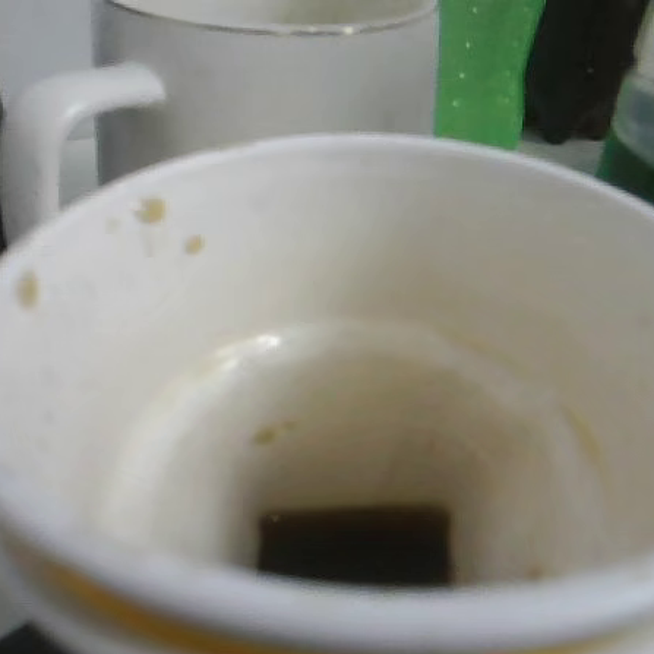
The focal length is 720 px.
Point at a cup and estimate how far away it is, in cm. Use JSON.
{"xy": [195, 73], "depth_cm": 14.6}
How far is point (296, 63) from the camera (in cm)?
14.6
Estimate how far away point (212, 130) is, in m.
0.151
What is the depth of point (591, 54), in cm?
32.3
